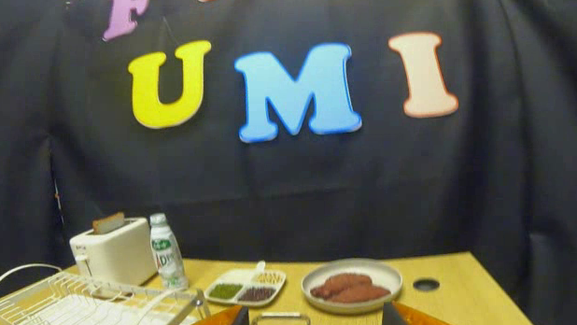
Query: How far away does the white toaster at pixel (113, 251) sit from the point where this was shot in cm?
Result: roughly 52.9 cm
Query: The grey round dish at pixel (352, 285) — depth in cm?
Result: roughly 51.5 cm
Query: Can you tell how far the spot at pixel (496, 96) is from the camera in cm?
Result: roughly 68.8 cm
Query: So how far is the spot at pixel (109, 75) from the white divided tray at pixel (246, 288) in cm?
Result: roughly 90.5 cm
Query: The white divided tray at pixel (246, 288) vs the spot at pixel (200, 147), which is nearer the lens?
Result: the white divided tray at pixel (246, 288)
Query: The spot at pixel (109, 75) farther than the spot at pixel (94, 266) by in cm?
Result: roughly 40.4 cm
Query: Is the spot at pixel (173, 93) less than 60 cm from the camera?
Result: no
